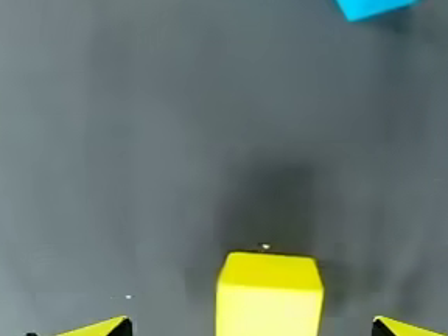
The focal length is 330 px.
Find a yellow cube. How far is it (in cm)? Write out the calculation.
Pixel: (269, 294)
Edges: (216, 308), (319, 317)
Apparent span = √((319 - 216)² + (317 - 308)²) = 103 px
True span ≈ 2.9 cm
Distance = focal length × true span / apparent span = 330 × 2.9 / 103 = 9.3 cm
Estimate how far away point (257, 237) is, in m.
0.118
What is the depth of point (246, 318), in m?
0.090
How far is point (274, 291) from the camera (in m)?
0.088
